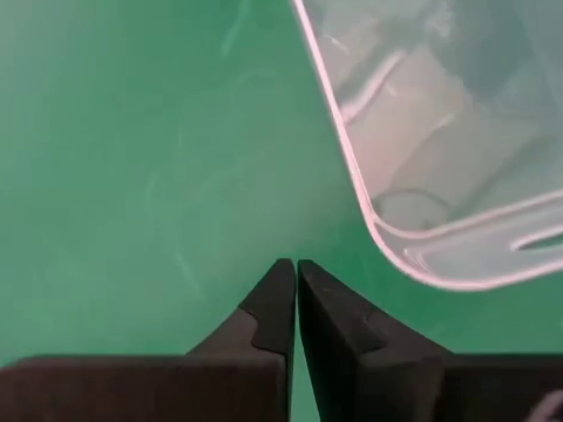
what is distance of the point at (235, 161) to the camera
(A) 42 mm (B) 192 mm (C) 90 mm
B
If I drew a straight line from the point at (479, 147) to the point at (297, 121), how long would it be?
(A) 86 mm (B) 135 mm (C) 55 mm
A
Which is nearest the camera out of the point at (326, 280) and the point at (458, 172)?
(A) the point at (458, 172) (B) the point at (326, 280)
B
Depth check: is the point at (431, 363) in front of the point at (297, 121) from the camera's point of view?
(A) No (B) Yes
B
